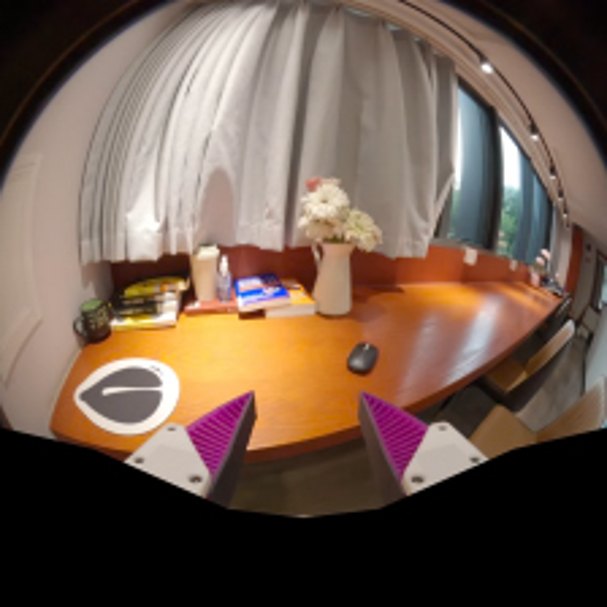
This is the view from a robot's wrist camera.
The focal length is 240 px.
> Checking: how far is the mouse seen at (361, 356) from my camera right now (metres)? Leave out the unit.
0.486
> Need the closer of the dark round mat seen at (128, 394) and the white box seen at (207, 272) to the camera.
dark round mat
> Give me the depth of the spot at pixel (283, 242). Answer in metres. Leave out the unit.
0.636
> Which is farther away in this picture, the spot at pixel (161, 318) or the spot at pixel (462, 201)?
spot at pixel (462, 201)
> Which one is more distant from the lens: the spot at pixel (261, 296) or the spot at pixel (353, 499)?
spot at pixel (353, 499)
